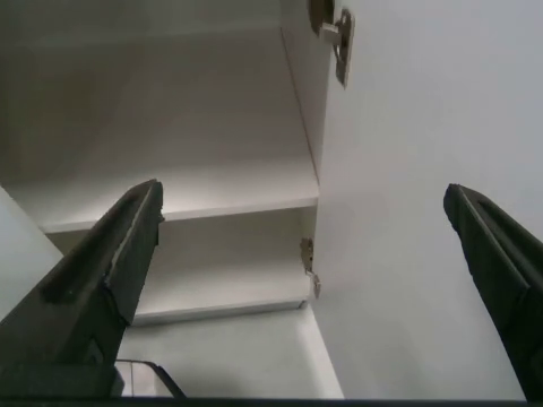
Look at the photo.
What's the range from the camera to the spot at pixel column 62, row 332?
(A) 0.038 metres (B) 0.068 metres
B
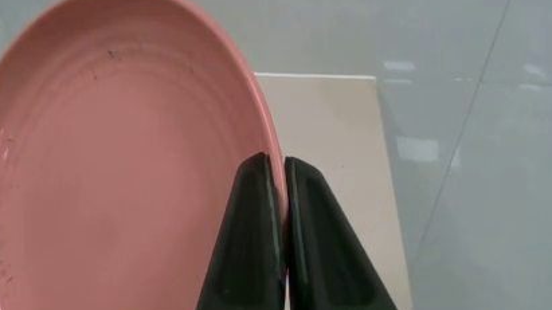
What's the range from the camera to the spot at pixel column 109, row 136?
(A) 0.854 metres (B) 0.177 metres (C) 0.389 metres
B
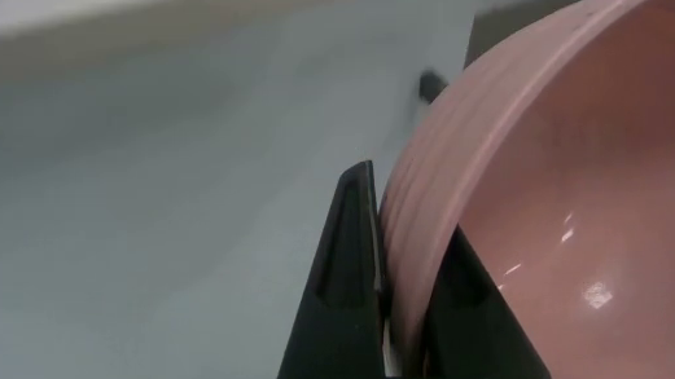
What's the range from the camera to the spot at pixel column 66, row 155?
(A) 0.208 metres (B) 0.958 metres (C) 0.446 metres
A
